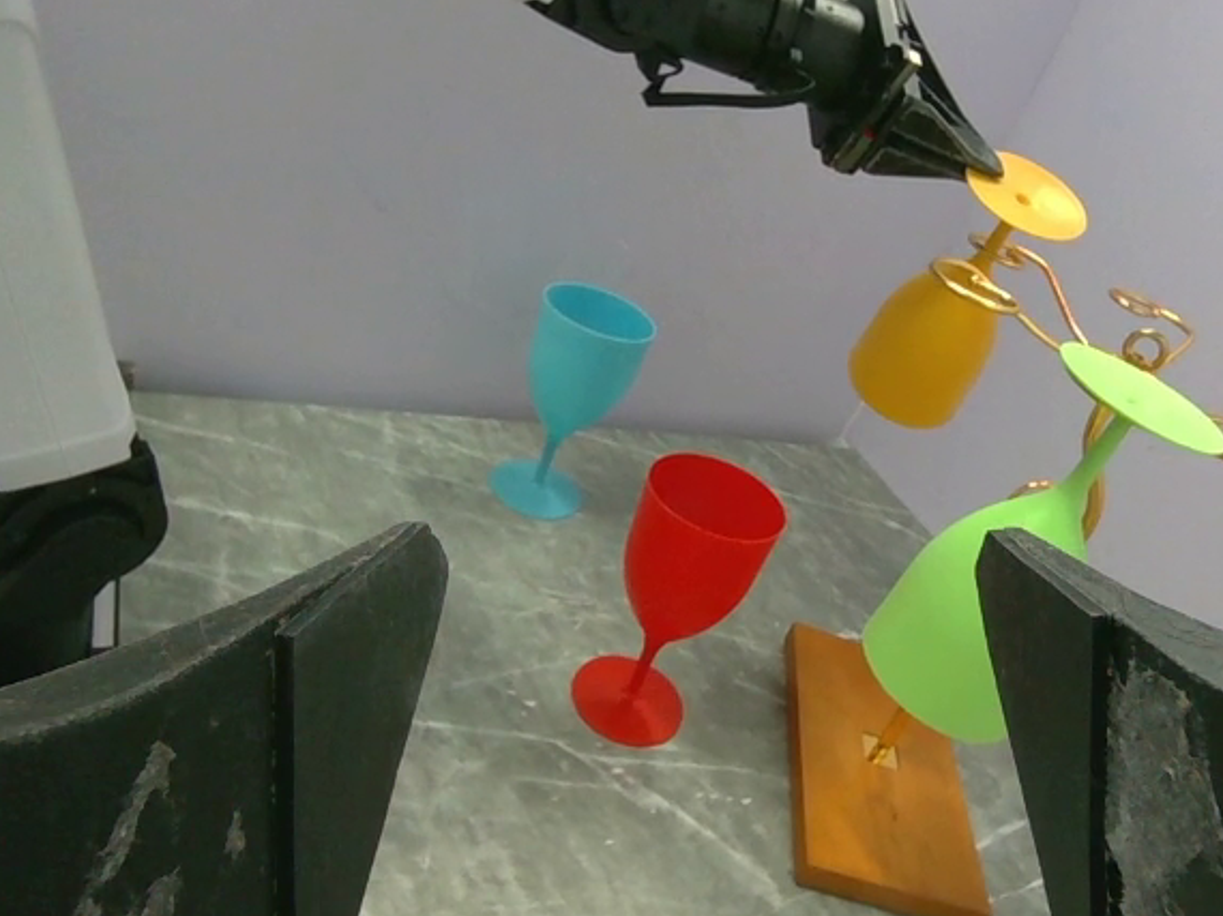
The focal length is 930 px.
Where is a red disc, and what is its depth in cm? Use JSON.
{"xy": [636, 721], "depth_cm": 58.0}
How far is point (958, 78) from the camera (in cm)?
86.6
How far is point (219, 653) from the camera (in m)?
0.090
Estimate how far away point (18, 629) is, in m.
0.384
